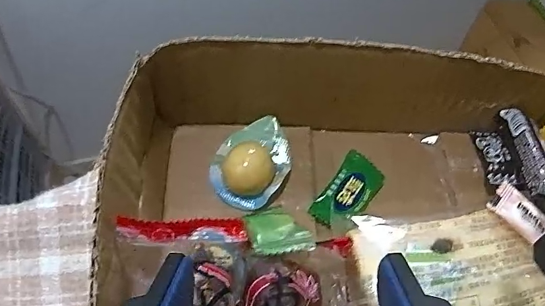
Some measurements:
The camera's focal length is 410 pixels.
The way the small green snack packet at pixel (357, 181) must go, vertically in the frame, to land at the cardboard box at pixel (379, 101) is up.
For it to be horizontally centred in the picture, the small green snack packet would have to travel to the left.
